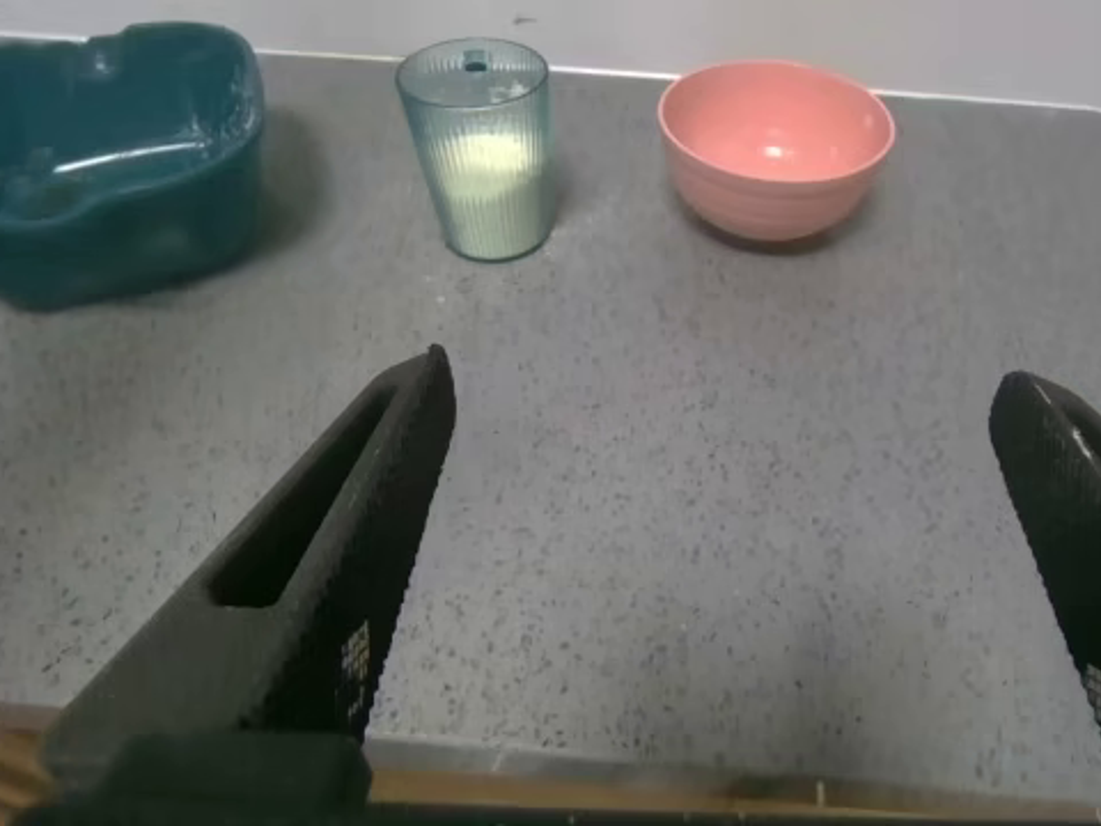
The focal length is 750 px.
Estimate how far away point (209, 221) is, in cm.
42.5
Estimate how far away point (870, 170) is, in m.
0.436
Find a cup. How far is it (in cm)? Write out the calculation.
Pixel: (478, 150)
Edges: (424, 167), (550, 127)
Size in the image = sqrt((550 - 424)**2 + (167 - 127)**2) = 132 px
Physical size ~ 7.6 cm
Distance from the camera = focal length * physical size / size in the image = 750 * 7.6 / 132 = 43.2 cm
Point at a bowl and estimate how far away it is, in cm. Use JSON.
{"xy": [774, 147], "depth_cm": 53.0}
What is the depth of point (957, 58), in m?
0.615
